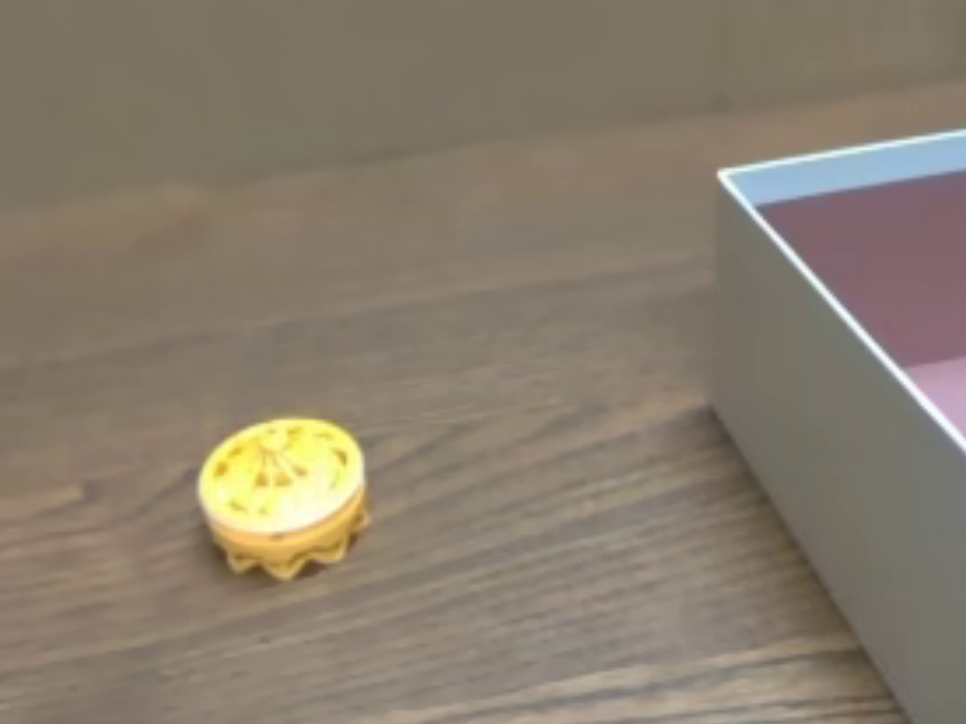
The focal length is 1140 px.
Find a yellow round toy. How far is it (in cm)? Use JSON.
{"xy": [285, 477], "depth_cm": 34.8}
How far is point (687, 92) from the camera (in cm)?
62.4
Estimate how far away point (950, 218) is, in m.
0.378
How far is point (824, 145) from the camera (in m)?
0.579
